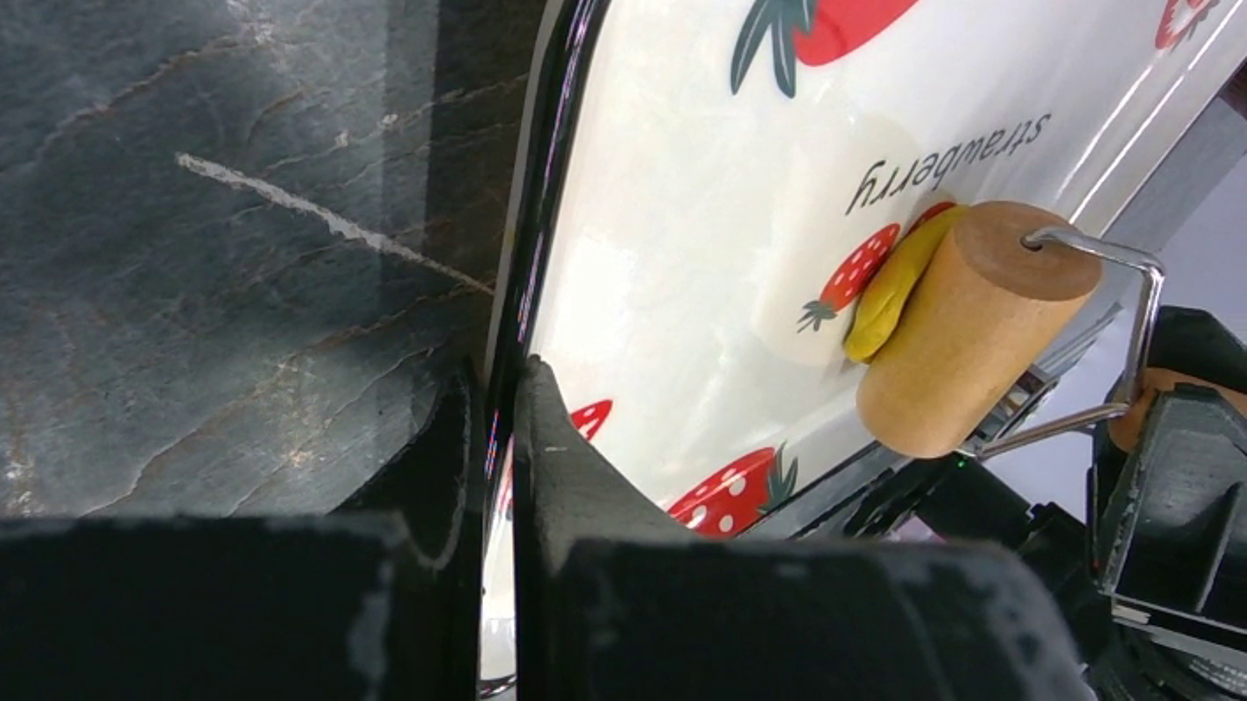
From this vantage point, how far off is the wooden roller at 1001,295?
It's 217 millimeters away.
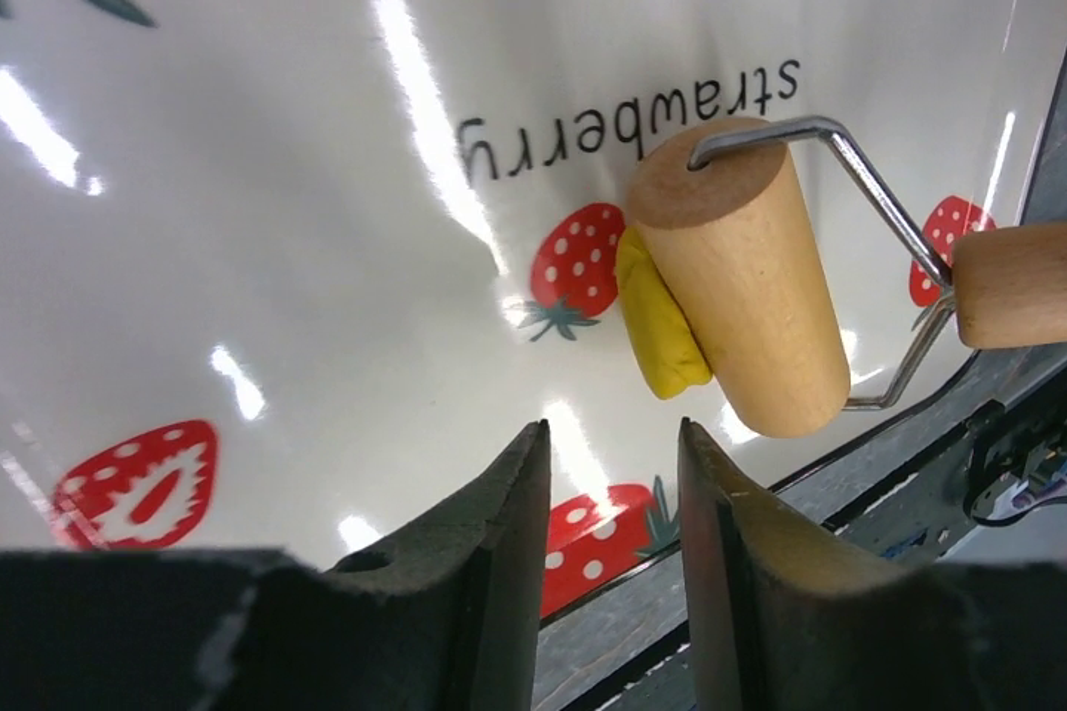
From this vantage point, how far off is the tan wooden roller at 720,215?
It's 144 millimeters away.
